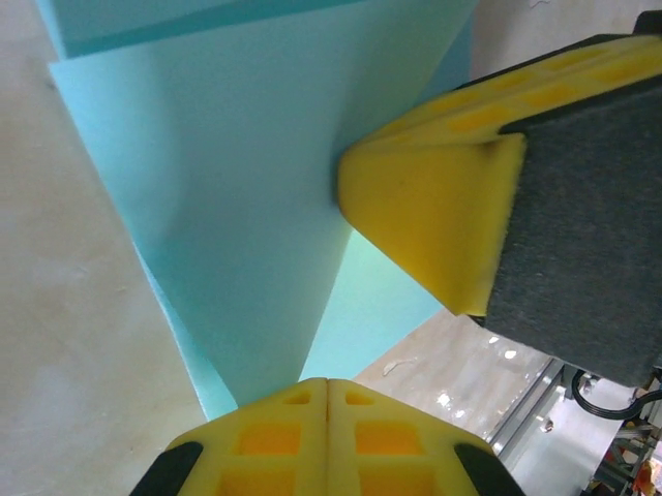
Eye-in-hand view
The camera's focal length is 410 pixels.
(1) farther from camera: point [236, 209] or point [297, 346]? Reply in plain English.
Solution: Point [297, 346] sits farther back.
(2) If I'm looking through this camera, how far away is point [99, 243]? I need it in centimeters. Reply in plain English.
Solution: I'd estimate 6.3 cm.
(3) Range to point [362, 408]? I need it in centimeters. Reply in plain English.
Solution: That's 7.6 cm.
